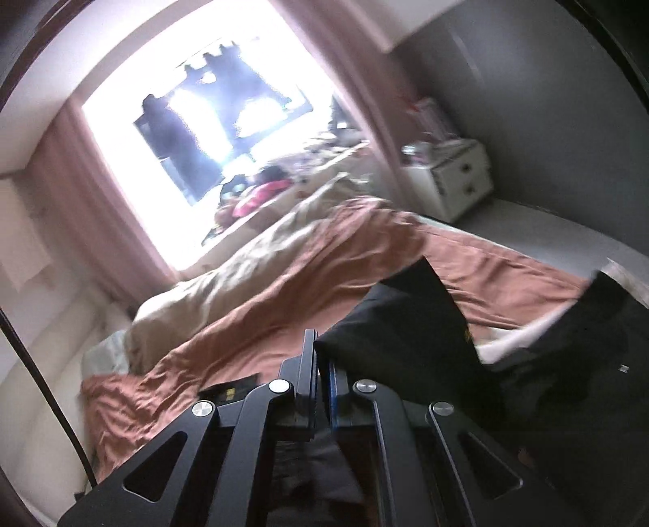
Which is closest to the camera between the spot at pixel 446,82 and the spot at pixel 223,90? -> the spot at pixel 446,82
Between the spot at pixel 488,97 and the spot at pixel 214,88, how far is it? -> 182.1cm
closer to camera: the spot at pixel 503,310 or the spot at pixel 289,293? -> the spot at pixel 503,310
How far is the spot at pixel 488,97 from where the picture was taken? -> 85.6cm
how far is it the spot at pixel 289,293 to the spot at pixel 446,82 -> 147.4cm
